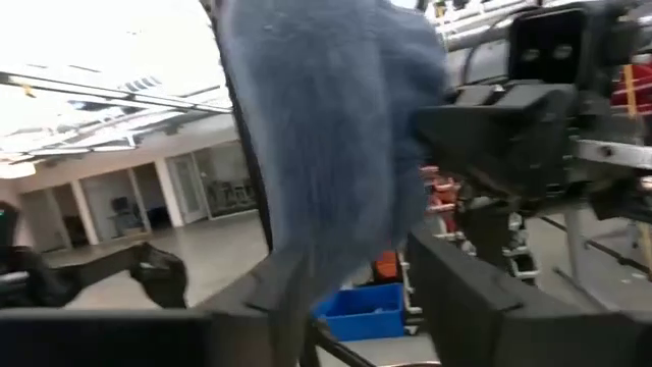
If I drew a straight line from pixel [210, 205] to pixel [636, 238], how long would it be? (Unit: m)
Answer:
5.50 metres
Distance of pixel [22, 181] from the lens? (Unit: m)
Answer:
4.91 metres
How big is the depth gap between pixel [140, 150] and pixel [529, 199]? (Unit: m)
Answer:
5.08 metres
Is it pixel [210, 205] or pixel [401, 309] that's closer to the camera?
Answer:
pixel [401, 309]
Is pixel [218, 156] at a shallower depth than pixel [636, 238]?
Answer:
no
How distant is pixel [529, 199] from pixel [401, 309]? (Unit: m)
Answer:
2.26 metres
